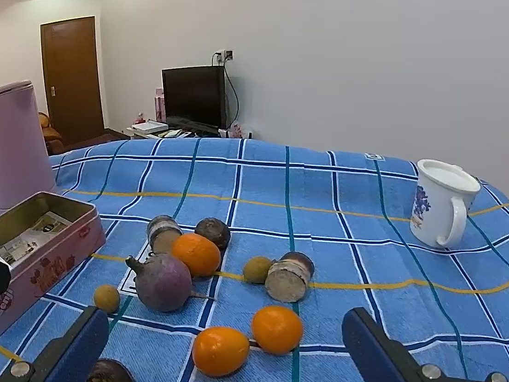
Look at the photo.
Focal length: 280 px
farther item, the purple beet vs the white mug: the white mug
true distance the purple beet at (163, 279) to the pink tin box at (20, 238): 11.2 inches
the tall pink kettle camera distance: 14.1 inches
